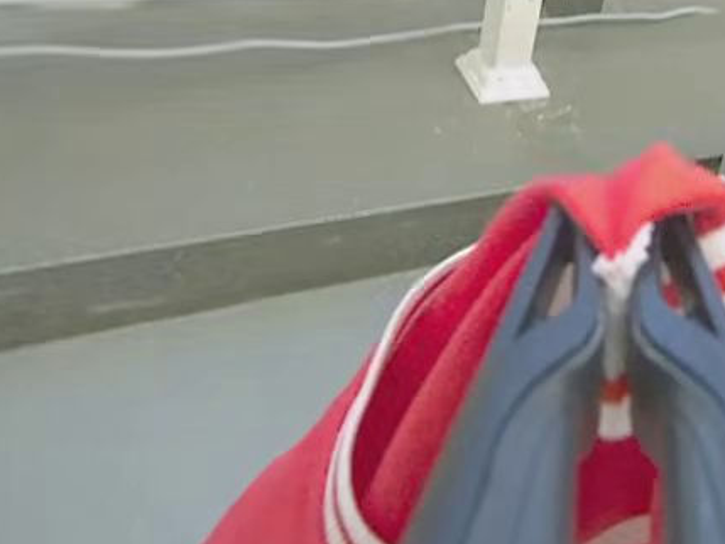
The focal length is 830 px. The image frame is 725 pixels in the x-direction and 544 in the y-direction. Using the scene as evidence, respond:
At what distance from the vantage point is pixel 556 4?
906mm

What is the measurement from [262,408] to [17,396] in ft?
0.51

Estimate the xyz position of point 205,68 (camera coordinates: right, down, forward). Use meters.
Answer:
(-0.135, -0.180, 0.762)

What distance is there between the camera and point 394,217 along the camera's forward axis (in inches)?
25.75

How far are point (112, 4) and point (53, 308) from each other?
1.107 feet

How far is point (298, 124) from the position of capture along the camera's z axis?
2.350ft

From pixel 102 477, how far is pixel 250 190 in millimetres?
215

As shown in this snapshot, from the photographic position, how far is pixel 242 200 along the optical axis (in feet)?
2.13

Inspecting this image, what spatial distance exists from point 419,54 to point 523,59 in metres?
0.11

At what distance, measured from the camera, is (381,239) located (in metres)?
0.67

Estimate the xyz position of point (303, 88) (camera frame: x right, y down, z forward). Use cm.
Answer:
(-5.2, -16.3, 75.0)

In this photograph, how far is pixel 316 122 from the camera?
717 millimetres

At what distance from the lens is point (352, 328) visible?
0.66 m

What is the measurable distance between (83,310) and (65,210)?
0.231 ft

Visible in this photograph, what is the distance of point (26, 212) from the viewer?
2.070 feet

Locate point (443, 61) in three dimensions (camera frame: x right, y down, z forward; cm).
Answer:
(7.5, -20.5, 79.7)

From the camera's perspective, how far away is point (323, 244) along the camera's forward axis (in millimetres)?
652
